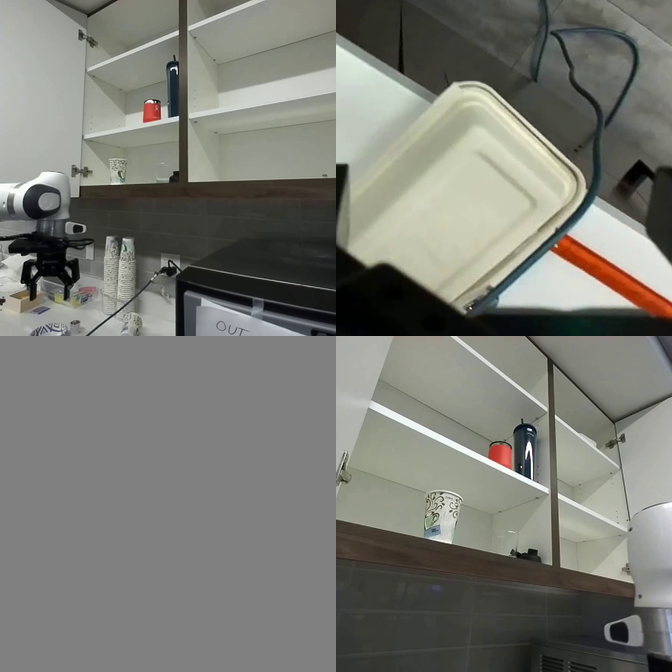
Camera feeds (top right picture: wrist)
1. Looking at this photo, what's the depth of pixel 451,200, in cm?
about 46.7 centimetres
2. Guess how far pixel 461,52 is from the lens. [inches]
about 39.3 inches
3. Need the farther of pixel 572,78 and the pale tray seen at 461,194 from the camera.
pixel 572,78
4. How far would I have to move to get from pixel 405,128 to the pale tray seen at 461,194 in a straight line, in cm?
about 8.7 centimetres
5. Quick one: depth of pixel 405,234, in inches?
about 18.6 inches
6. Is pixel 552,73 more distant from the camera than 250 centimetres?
no
